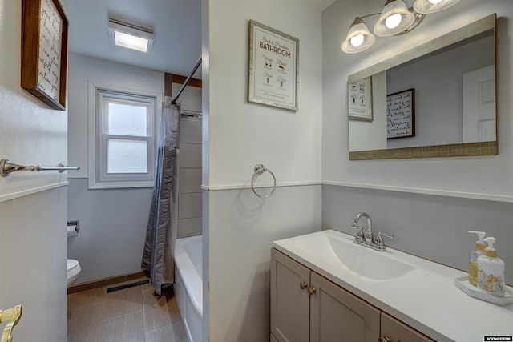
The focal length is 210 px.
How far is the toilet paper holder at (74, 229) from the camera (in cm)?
213.1
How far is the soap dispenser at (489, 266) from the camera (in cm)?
70.1
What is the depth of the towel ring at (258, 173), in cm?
128.6
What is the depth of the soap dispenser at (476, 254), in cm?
76.5
